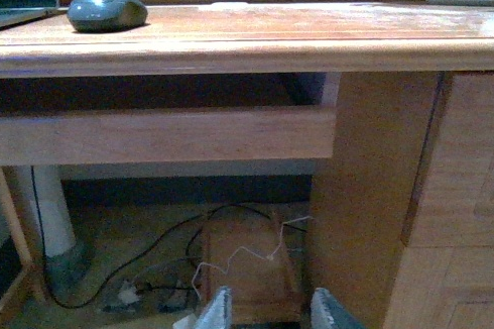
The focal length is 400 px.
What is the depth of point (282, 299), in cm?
106.4
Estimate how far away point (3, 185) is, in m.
1.011
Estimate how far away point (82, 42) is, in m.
0.352
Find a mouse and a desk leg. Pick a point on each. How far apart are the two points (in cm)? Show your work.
Mouse: at (100, 10), depth ≈ 40.0 cm
Desk leg: at (17, 212), depth ≈ 106.7 cm
Difference in the image plane ≈ 49.2 cm
Depth difference = 106.7 − 40.0 = 66.7 cm
Distance = √(difference in the image plane² + depth difference²) = √(49.2² + 66.7²) = 82.9 cm
